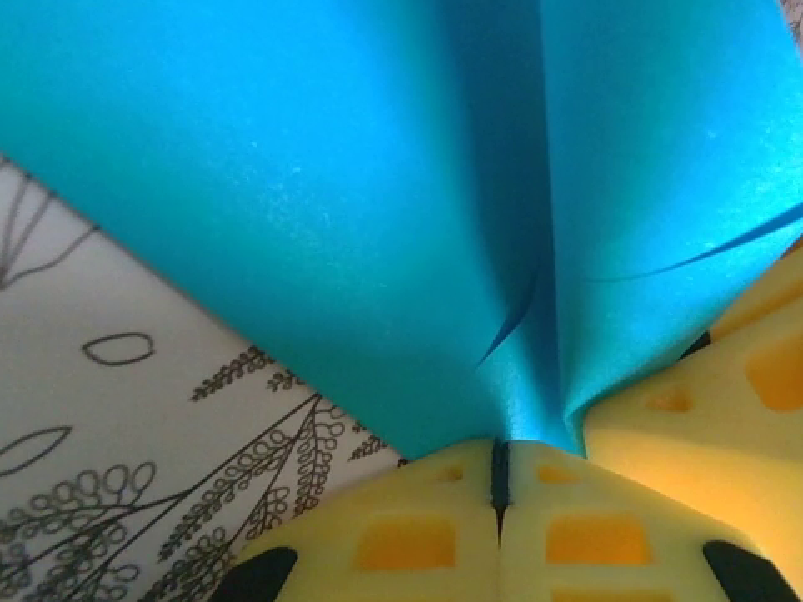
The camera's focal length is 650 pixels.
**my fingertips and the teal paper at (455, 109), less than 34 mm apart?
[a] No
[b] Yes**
a

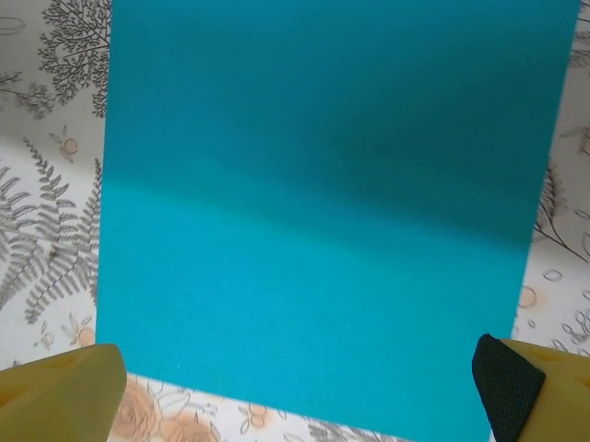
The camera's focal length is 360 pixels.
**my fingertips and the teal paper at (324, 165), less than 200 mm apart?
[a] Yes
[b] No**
a

